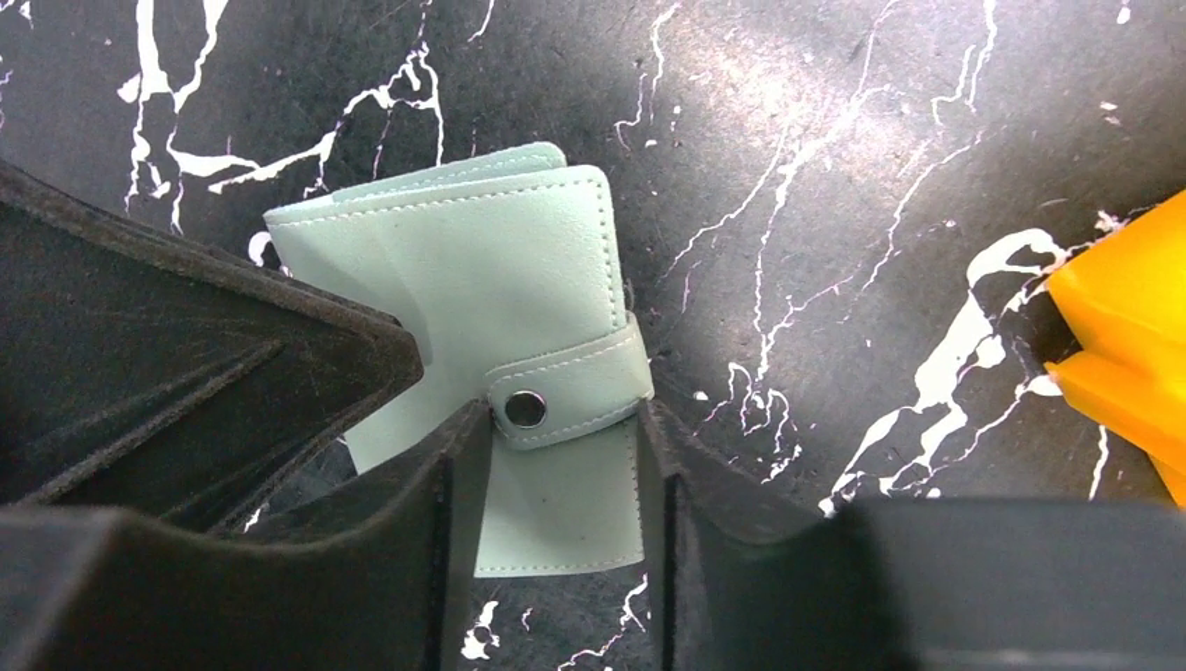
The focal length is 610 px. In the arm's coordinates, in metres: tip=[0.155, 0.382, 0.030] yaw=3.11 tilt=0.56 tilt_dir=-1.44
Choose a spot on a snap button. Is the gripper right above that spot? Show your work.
Snap button: at (525, 408)
Spot straight below the gripper: (562, 413)
Error right in the image: about -0.008 m
Error up in the image: about 0.004 m
Image right, in the arm's axes = (cos(yaw), sin(yaw)) = (cos(3.11), sin(3.11)) = (-1.000, 0.032)
Image up, in the arm's axes = (-sin(yaw), cos(yaw)) = (-0.032, -1.000)
Move = error right * image right + error up * image up = -0.008 * (-1.000, 0.032) + 0.004 * (-0.032, -1.000) = (0.008, -0.004) m
Target = tip + move = (0.155, 0.382) + (0.008, -0.004) = (0.163, 0.378) m
Distance to move = sqrt(0.008^2 + (-0.004)^2) = 0.009 m
Lined up (within 0.02 m)? 0.009 < 0.02, so yes
